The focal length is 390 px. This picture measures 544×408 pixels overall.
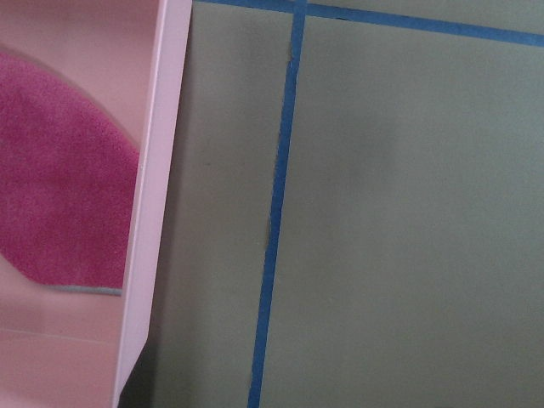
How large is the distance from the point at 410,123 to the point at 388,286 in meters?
0.143

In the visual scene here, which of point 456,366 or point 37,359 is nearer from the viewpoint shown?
point 37,359

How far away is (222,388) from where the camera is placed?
1.124ft

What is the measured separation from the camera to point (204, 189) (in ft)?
1.100

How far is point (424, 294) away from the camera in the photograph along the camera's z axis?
0.345 meters

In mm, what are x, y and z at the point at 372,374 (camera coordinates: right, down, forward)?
(88, 151, 346)

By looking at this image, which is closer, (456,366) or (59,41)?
(59,41)

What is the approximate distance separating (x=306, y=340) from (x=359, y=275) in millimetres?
73

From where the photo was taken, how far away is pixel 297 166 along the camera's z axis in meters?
0.337

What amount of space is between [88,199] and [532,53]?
399 mm

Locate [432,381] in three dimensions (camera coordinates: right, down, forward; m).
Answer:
(0.141, 0.159, 0.348)

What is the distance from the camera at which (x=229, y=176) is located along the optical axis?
335mm

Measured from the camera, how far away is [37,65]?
1.062 feet

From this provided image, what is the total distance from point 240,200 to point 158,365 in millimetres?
160

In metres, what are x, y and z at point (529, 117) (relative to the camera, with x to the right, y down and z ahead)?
(0.224, -0.074, 0.341)

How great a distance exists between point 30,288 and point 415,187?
33.9 centimetres

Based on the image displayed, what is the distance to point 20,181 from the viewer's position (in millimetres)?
326

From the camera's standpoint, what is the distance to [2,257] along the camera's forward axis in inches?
12.94

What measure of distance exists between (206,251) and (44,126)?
170mm

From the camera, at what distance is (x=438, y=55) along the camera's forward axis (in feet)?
1.103
